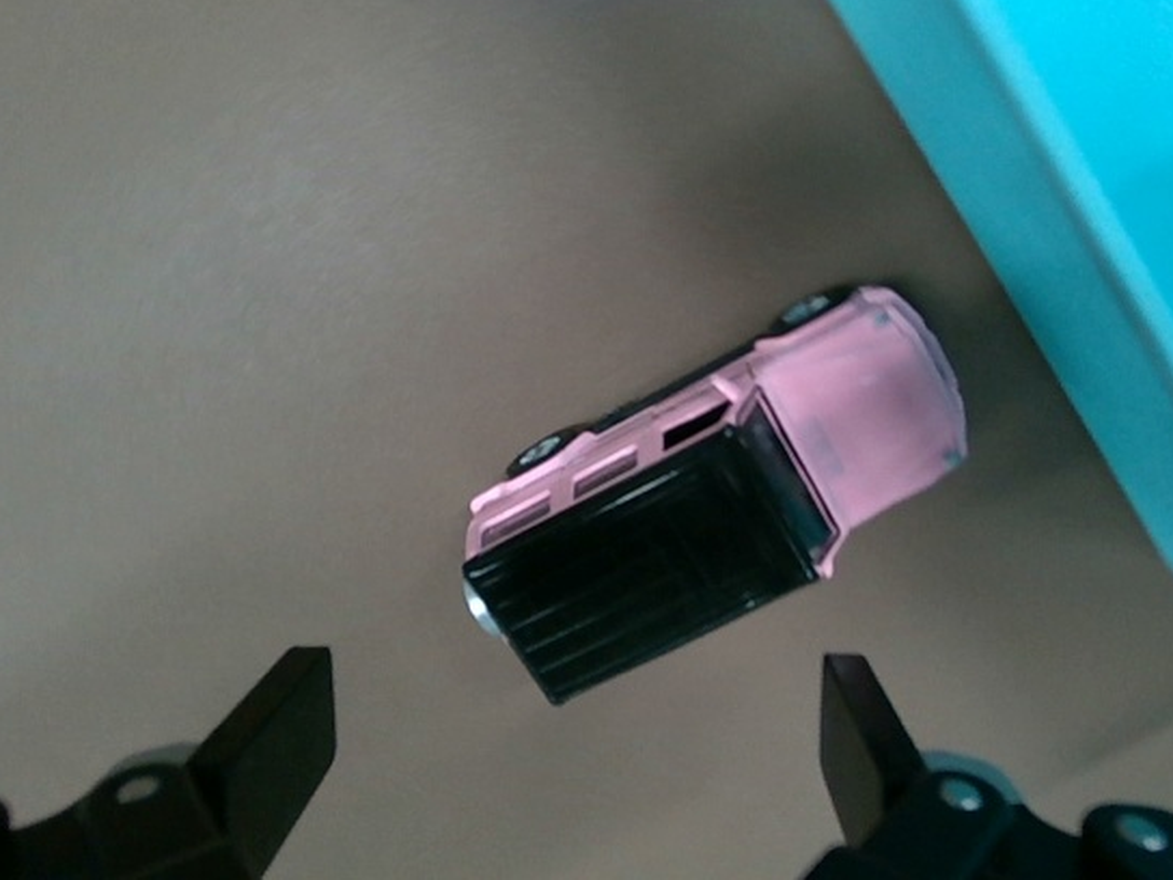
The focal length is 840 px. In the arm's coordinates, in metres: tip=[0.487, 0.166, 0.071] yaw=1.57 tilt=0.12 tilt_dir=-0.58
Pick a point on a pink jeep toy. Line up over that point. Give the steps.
Pink jeep toy: pixel (660, 518)
Where the gripper would land: (597, 603)
Gap right in the image ≈ 0.014 m
Gap up in the image ≈ 0.021 m
Image right, in the arm's axes = (cos(yaw), sin(yaw)) = (cos(1.57), sin(1.57)) = (0.001, 1.000)
Image up, in the arm's axes = (-sin(yaw), cos(yaw)) = (-1.000, 0.001)
Move = gap right * image right + gap up * image up = 0.014 * (0.001, 1.000) + 0.021 * (-1.000, 0.001) = (-0.021, 0.014) m
Target = tip + move = (0.487, 0.166) + (-0.021, 0.014) = (0.466, 0.180) m
Length of the move = sqrt((-0.021)^2 + 0.014^2) = 0.025 m
Lined up to begin with (within 0.02 m)? 0.025 >= 0.02, so no
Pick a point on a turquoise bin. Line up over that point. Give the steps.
Turquoise bin: pixel (1087, 22)
Where the gripper would land: (597, 603)
Gap right in the image ≈ 0.118 m
Gap up in the image ≈ 0.130 m
Image right, in the arm's axes = (cos(yaw), sin(yaw)) = (cos(1.57), sin(1.57)) = (0.001, 1.000)
Image up, in the arm's axes = (-sin(yaw), cos(yaw)) = (-1.000, 0.001)
Move = gap right * image right + gap up * image up = 0.118 * (0.001, 1.000) + 0.130 * (-1.000, 0.001) = (-0.130, 0.118) m
Target = tip + move = (0.487, 0.166) + (-0.130, 0.118) = (0.357, 0.284) m
Length of the move = sqrt((-0.130)^2 + 0.118^2) = 0.176 m
Lined up to begin with (within 0.02 m)? 0.176 >= 0.02, so no
